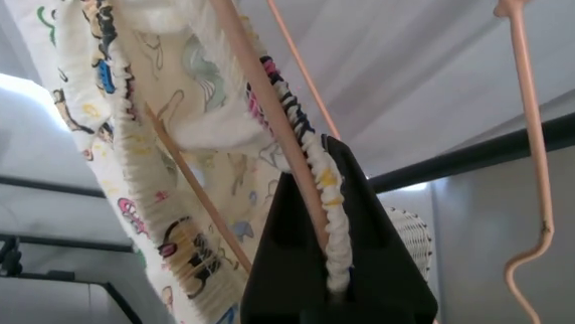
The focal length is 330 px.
| d_depth(point (480, 218), point (12, 301)) (inches) | 22.7 |
| point (122, 276) distance from lens (inches) | 35.6 |
| 3D distance between point (480, 218) and point (12, 301) (inches) | 54.3 |
| estimated depth of point (339, 74) (inches) | 27.2 |
| dist point (339, 74) to point (446, 321) (inches) | 43.6 |
